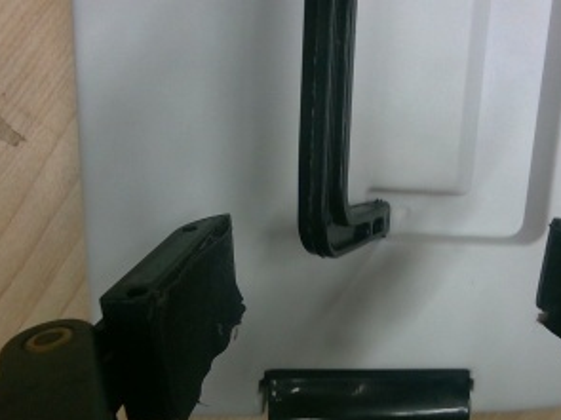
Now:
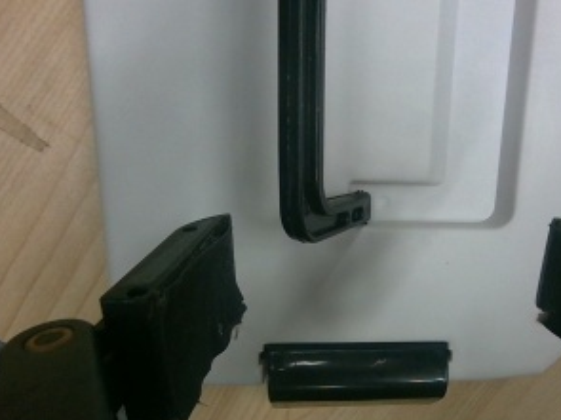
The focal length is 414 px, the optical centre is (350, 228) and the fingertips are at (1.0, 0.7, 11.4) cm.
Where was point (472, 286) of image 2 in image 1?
[498, 307]
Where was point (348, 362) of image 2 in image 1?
[358, 390]
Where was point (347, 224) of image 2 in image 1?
[367, 237]
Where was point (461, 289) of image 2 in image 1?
[486, 312]
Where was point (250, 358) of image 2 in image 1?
[248, 385]
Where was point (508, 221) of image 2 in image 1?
[539, 237]
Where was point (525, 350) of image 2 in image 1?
[553, 379]
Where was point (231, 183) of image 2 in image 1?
[234, 184]
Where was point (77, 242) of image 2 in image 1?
[53, 249]
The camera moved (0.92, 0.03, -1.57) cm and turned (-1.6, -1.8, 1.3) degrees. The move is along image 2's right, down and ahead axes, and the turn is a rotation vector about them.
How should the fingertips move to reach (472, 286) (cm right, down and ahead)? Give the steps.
Match in image 1: (498, 307)
Lens distortion: small
Without the rotation = (498, 307) rotated by (1.6, 1.8, -1.3) degrees = (514, 292)
Disparity in x = 514 - 472 = 42 px
Pixels from centre = 514 - 350 = 164 px
Depth = (focal length × move right - pixels from centre × move ahead) / disparity = (414 × 0.92 - 164 × (-1.57)) / 42 = (380.88 - (-257.48)) / 42 = 638.36 / 42 = 15.2 cm
Right of the camera = (x - centre x) × depth / focal length = (472 - 350) × 15.2 / 414 = 4.5 cm
Down from the camera = (y - centre y) × depth / focal length = (286 - 228) × 15.2 / 414 = 2.1 cm
Offset = (right, down, depth) - fingertips = (4.5, 2.1, 15.2) - (1.0, 0.7, 11.4) = (3.5, 1.4, 3.8) cm
Between the fingers? no
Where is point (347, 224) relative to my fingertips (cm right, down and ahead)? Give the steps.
Match in image 1: (367, 237)
Lens distortion: small
Without the rotation = (367, 237) rotated by (1.6, 1.8, -1.3) degrees = (380, 225)
Disparity in x = 380 - 347 = 33 px
Pixels from centre = 380 - 350 = 30 px
Depth = (focal length × move right - pixels from centre × move ahead) / disparity = (414 × 0.92 - 30 × (-1.57)) / 33 = (380.88 - (-47.1)) / 33 = 427.98 / 33 = 13.0 cm
Right of the camera = (x - centre x) × depth / focal length = (347 - 350) × 13.0 / 414 = -0.1 cm
Down from the camera = (y - centre y) × depth / focal length = (224 - 228) × 13.0 / 414 = -0.1 cm
Offset = (right, down, depth) - fingertips = (-0.1, -0.1, 13.0) - (1.0, 0.7, 11.4) = (-1.1, -0.8, 1.6) cm
Between the fingers? no
